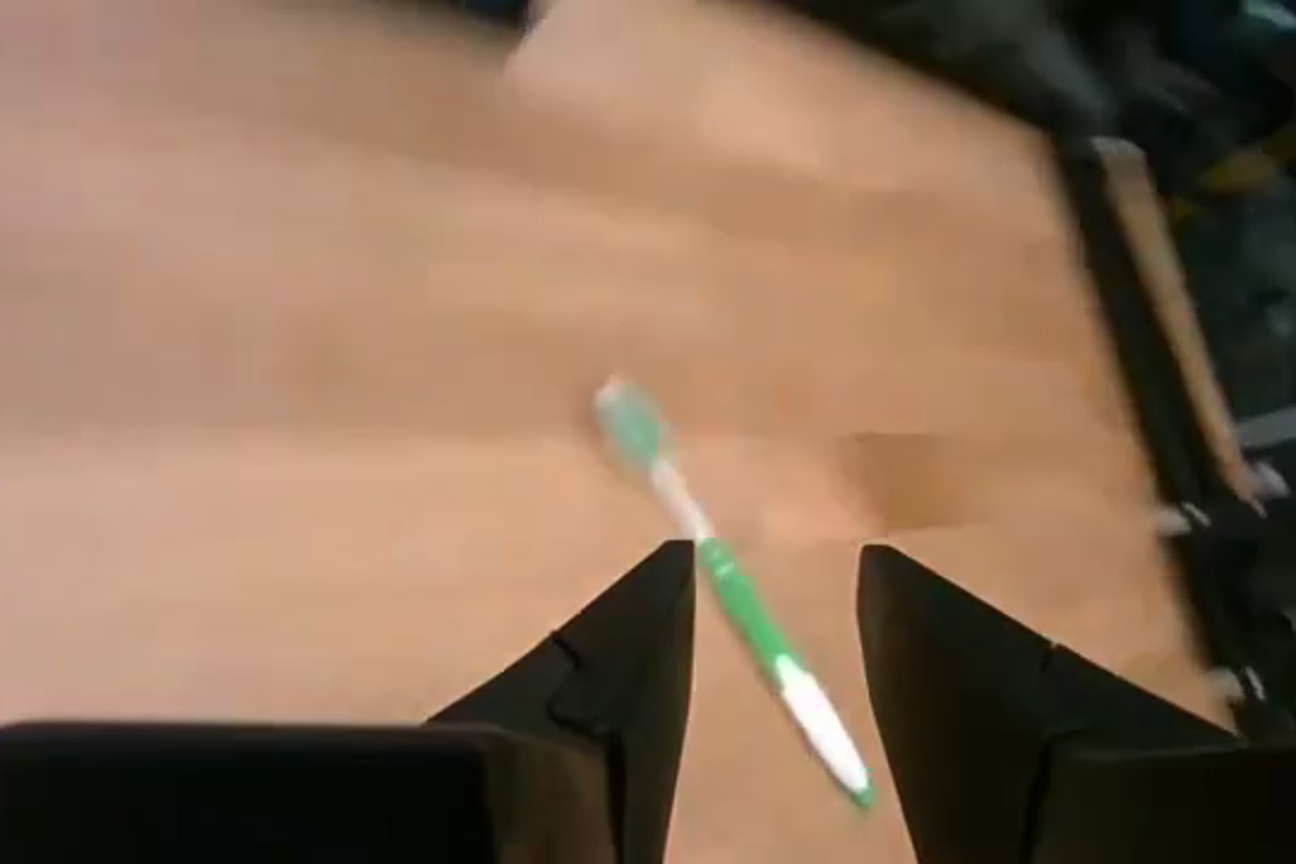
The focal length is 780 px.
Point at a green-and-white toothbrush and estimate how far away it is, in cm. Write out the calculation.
Pixel: (630, 416)
Opposite edges: (608, 384), (870, 803)
Size in pixels = sqrt((870 - 608)^2 + (803 - 384)^2) = 494 px
Actual size ≈ 18.9 cm
Depth = focal length * actual size / size in pixels = 780 * 18.9 / 494 = 29.8 cm
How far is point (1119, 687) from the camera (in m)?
0.066
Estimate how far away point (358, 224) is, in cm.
24.8
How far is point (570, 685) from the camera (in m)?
0.065
